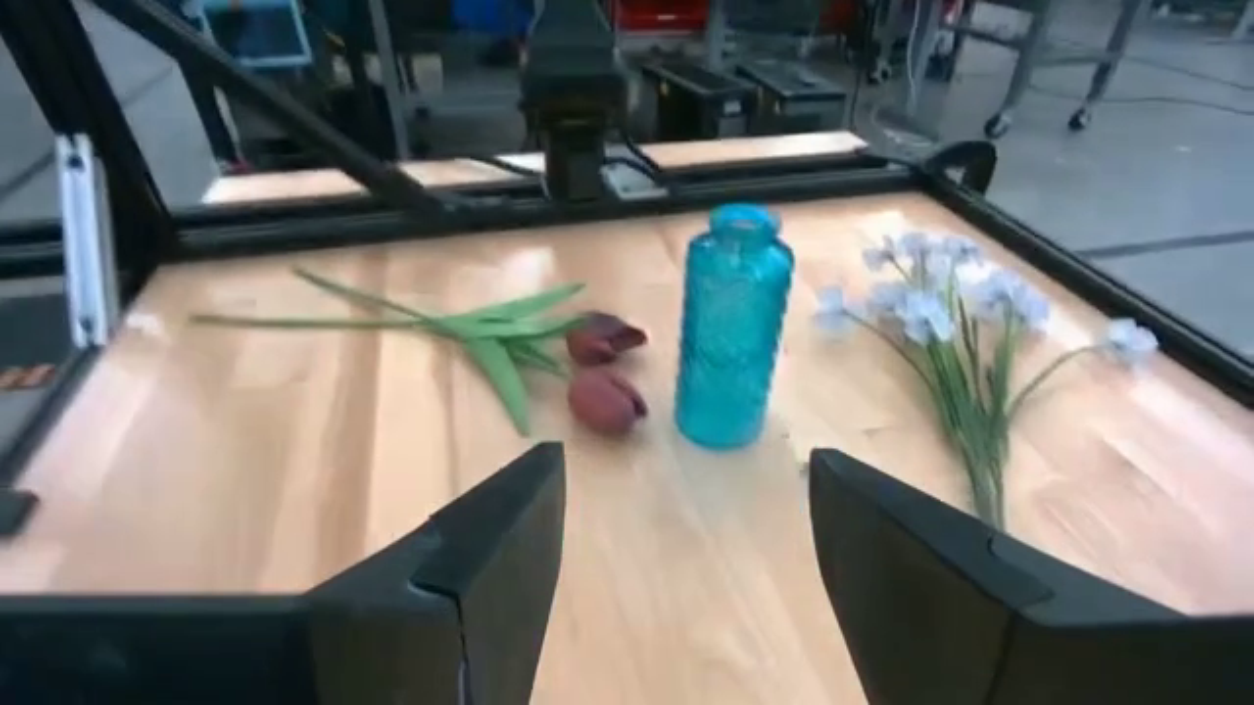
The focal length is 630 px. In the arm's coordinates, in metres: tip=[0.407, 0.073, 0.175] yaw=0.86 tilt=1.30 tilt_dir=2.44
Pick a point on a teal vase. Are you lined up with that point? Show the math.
Teal vase: at (733, 324)
Where the gripper would land if it went straight down: below the picture
Offset right in the picture: about 0.037 m
Offset up in the picture: about 0.185 m
Picture right, in the arm's axes = (cos(yaw), sin(yaw)) = (cos(0.86), sin(0.86)) = (0.652, 0.758)
Picture up, in the arm's axes = (-sin(yaw), cos(yaw)) = (-0.758, 0.652)
Move = offset right * picture right + offset up * picture up = 0.037 * (0.652, 0.758) + 0.185 * (-0.758, 0.652) = (-0.116, 0.149) m
Target = tip + move = (0.407, 0.073) + (-0.116, 0.149) = (0.291, 0.222) m
Length of the move = sqrt((-0.116)^2 + 0.149^2) = 0.189 m
Lined up (within 0.02 m)? 0.189 >= 0.02, so no
